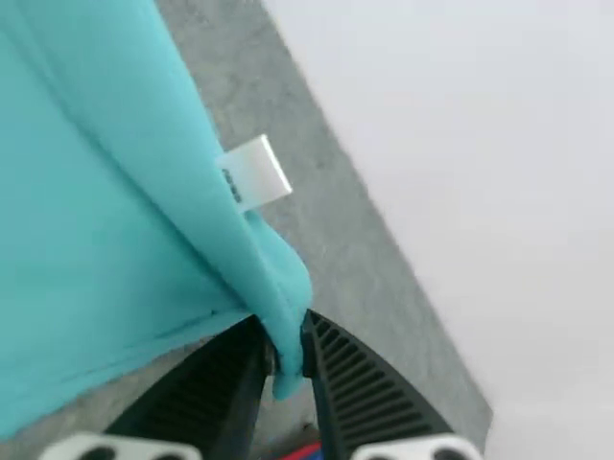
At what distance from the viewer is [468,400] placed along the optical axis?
57.3 centimetres

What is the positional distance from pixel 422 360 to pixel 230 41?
1.283 feet

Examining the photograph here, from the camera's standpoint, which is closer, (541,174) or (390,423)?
(390,423)

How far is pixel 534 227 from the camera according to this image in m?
0.44

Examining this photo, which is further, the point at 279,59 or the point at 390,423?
the point at 279,59

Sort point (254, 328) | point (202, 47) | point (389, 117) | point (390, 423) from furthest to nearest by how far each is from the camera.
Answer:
point (389, 117) → point (202, 47) → point (254, 328) → point (390, 423)

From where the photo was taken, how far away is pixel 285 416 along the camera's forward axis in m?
0.31

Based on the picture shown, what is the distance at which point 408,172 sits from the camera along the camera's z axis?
0.46 m

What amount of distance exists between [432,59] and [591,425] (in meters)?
0.47

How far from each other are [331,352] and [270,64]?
0.35 m

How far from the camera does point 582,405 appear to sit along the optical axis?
1.754ft

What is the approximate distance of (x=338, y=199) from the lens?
43.8 centimetres

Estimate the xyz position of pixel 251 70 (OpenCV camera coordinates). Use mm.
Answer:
(-45, -136, 378)

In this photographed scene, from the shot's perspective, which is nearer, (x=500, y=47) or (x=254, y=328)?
(x=254, y=328)

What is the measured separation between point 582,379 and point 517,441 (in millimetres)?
111

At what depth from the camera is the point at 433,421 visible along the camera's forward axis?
3.22 inches

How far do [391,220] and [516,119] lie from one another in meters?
0.17

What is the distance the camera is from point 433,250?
504 mm

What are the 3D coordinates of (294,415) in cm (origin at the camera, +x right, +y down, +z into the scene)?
(-0.7, 13.5, 31.3)

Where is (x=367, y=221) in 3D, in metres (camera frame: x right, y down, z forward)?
(0.070, -0.006, 0.474)

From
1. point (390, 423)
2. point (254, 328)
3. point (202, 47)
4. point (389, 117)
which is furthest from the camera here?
point (389, 117)

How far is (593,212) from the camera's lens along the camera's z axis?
0.40 meters

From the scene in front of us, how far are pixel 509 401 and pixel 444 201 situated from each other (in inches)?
12.60
